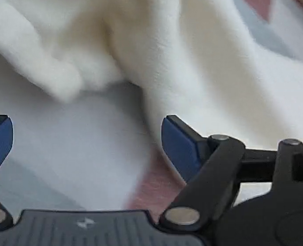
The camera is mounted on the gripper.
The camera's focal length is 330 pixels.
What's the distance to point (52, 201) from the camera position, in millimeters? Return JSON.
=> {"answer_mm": 173}
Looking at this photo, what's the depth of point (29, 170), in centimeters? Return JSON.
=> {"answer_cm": 17.0}
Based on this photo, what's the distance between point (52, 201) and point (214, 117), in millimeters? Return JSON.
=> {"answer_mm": 118}
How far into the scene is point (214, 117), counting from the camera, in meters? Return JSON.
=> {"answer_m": 0.223}
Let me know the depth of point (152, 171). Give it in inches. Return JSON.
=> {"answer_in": 8.5}
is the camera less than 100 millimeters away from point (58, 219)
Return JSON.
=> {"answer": true}
